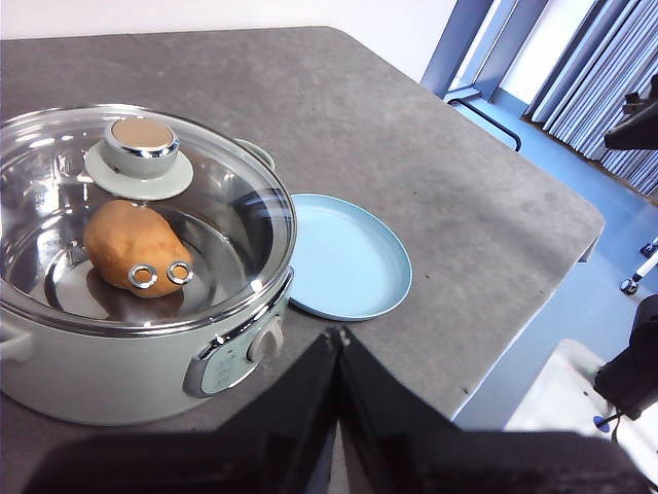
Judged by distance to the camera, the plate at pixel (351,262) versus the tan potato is farther.
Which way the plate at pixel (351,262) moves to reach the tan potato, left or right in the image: left.
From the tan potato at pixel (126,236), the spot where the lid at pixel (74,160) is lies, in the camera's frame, 59mm left, 65mm up and 33mm forward.
